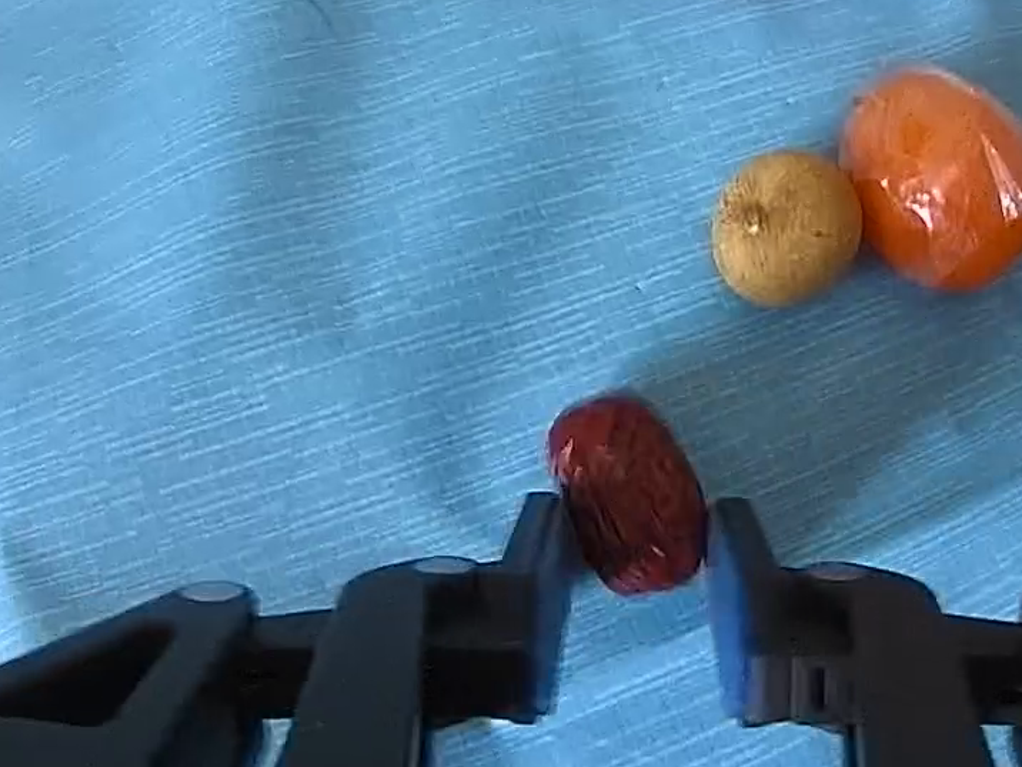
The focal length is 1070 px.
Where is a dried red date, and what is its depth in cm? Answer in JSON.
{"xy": [630, 492], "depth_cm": 14.7}
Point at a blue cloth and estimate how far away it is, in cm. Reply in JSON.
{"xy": [32, 170], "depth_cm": 17.9}
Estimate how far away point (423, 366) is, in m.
0.17
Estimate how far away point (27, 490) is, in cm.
15.6
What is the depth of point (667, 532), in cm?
14.5
